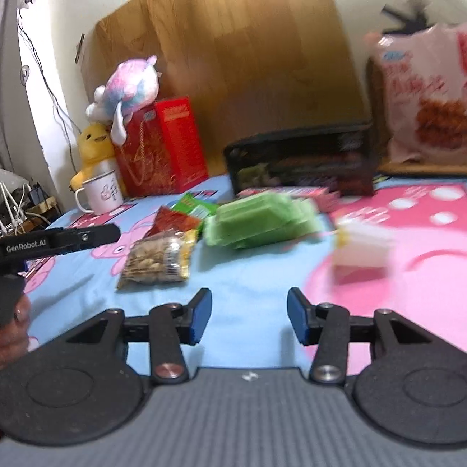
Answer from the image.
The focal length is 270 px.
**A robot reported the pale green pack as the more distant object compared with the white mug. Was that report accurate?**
no

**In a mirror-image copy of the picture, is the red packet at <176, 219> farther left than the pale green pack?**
no

